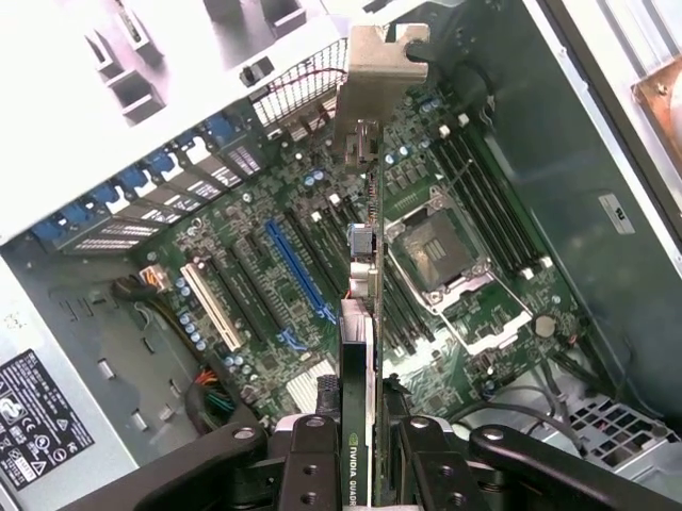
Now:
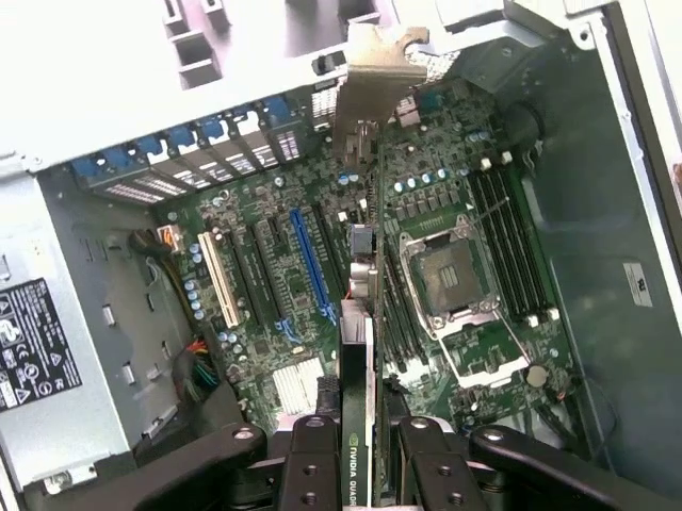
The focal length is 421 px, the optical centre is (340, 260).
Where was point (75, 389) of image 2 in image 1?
[88, 448]
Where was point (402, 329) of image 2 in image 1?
[401, 311]
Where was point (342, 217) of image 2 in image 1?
[316, 217]
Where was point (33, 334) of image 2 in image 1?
[35, 406]
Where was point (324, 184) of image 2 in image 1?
[291, 189]
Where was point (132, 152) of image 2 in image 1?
[90, 205]
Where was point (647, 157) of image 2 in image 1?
[592, 87]
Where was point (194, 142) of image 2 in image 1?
[148, 180]
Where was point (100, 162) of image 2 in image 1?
[62, 222]
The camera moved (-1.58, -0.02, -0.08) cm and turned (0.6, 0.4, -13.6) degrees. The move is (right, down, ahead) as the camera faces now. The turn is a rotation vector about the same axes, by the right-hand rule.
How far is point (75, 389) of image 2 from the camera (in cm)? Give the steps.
Same point in image 1: (88, 448)
Lens distortion: small
With the camera's turn undone = (88, 448) rotated by (-0.6, -0.4, 13.6) degrees = (45, 389)
Shift in x = 45 - 75 = -30 px
Pixels from centre = 45 - 340 = -295 px
Depth = (focal length · move right - pixels from centre · move ahead) / shift = (421 · (-1.58) - (-295) · (-0.08)) / (-30) = (-665.18 - 23.6) / (-30) = -688.78 / (-30) = 23.0 cm
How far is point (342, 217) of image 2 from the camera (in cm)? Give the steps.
Same point in image 1: (316, 217)
Lens distortion: small
With the camera's turn undone = (316, 217) rotated by (-0.6, -0.4, 13.6) degrees = (323, 217)
Shift in x = 323 - 342 = -19 px
Pixels from centre = 323 - 340 = -17 px
Depth = (focal length · move right - pixels from centre · move ahead) / shift = (421 · (-1.58) - (-17) · (-0.08)) / (-19) = (-665.18 - 1.36) / (-19) = -666.54 / (-19) = 35.1 cm
